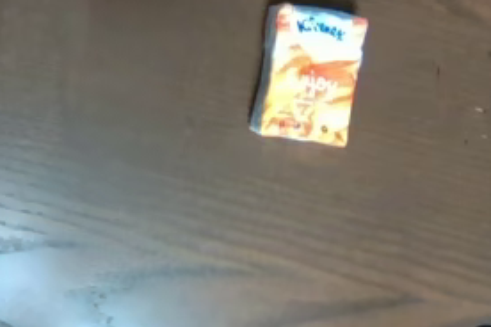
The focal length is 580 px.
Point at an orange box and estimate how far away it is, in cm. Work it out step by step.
Position in the image: (313, 73)
Edges: (298, 139), (318, 6)
Size in pixels = √((318 − 298)² + (139 − 6)²) = 134 px
Actual size ≈ 7.2 cm
Depth = focal length × actual size / size in pixels = 580 × 7.2 / 134 = 31.2 cm
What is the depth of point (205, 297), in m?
0.350
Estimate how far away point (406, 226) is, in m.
0.366
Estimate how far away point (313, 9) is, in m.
0.310
